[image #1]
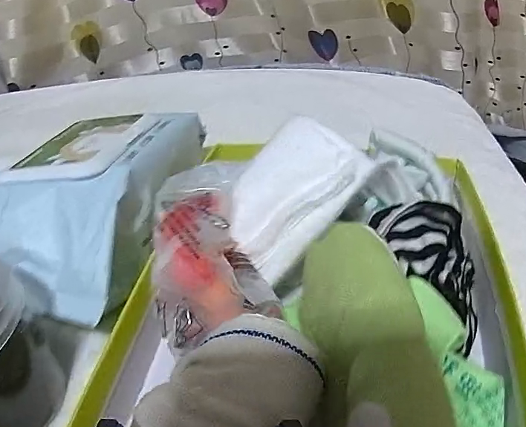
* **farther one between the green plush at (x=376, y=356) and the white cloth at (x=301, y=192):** The white cloth.
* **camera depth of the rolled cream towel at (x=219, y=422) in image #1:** 10.5 centimetres.
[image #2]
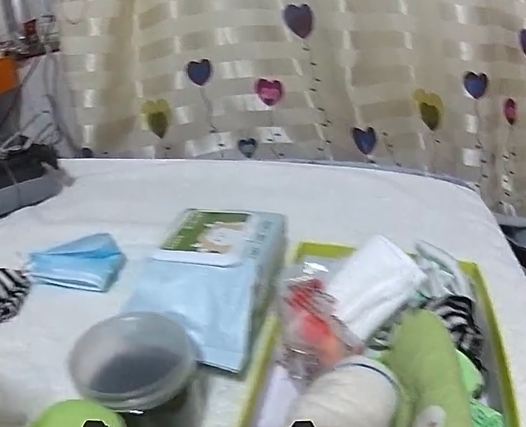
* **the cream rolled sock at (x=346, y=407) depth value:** 20.2 centimetres.
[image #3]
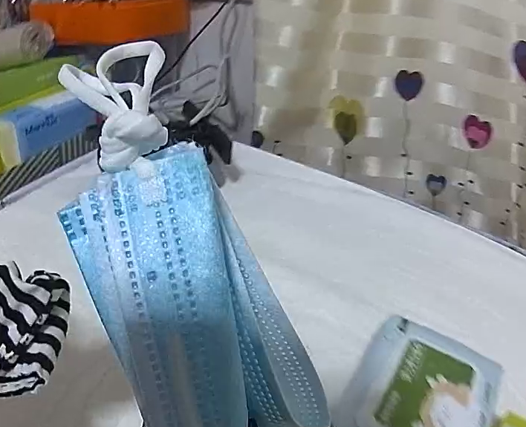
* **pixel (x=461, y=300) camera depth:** 39.8 centimetres.
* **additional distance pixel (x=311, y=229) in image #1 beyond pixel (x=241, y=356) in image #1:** 4.4 centimetres.
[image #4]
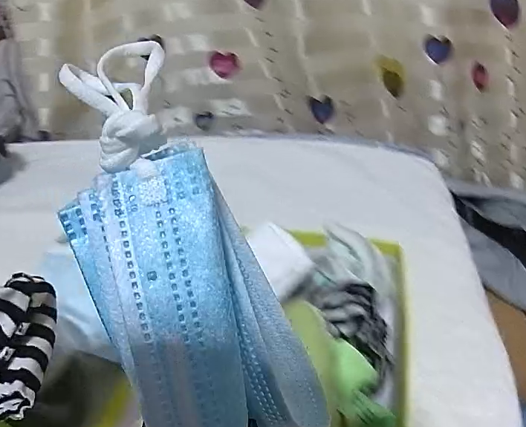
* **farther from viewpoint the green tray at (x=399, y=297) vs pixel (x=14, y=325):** The green tray at (x=399, y=297).
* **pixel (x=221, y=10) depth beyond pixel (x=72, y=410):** 48.7 centimetres.
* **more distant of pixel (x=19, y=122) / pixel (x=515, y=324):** Pixel (x=19, y=122).
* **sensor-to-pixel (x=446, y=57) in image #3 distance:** 59.1 centimetres.
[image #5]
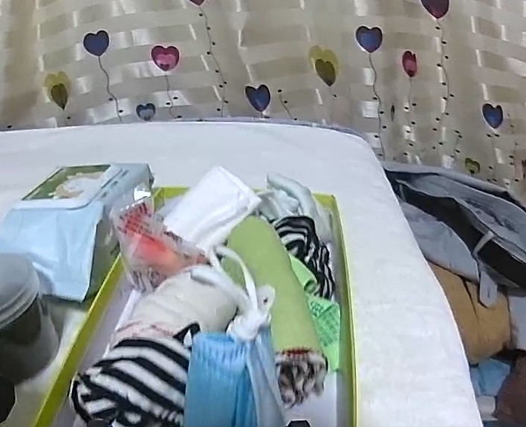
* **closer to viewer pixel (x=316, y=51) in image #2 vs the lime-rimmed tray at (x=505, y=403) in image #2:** The lime-rimmed tray at (x=505, y=403) in image #2.
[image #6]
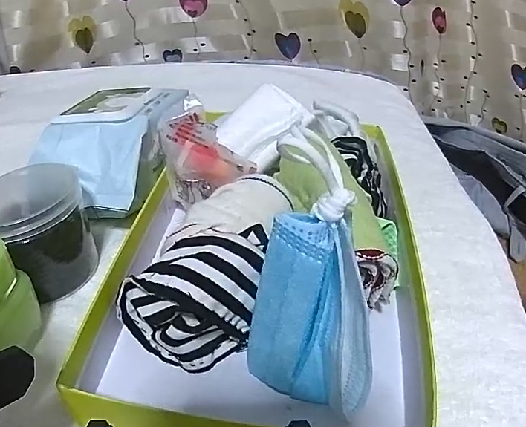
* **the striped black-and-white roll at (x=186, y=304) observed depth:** 18.6 centimetres.
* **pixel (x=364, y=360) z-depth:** 16.8 centimetres.
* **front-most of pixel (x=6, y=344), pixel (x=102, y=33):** Pixel (x=6, y=344).
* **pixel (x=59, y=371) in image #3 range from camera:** 29.4 centimetres.
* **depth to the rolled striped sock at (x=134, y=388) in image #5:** 18.8 centimetres.
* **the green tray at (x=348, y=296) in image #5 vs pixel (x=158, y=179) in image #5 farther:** Pixel (x=158, y=179) in image #5.
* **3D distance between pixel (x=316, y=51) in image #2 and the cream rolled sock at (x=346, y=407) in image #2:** 66.7 centimetres.
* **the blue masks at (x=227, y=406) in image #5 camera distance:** 16.1 centimetres.
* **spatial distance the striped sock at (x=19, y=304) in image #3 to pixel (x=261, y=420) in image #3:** 12.3 centimetres.
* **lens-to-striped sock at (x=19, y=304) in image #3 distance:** 16.8 centimetres.
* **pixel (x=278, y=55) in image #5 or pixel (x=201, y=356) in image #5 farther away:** Pixel (x=278, y=55) in image #5.
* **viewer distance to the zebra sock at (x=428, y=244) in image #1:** 16.9 centimetres.
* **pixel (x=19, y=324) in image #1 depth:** 14.3 centimetres.
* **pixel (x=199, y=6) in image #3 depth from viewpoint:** 82.4 centimetres.
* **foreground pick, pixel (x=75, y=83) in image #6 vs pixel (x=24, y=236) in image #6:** Pixel (x=24, y=236) in image #6.
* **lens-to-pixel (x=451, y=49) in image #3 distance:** 58.6 centimetres.
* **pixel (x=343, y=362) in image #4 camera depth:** 21.2 centimetres.
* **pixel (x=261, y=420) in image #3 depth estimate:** 9.9 centimetres.
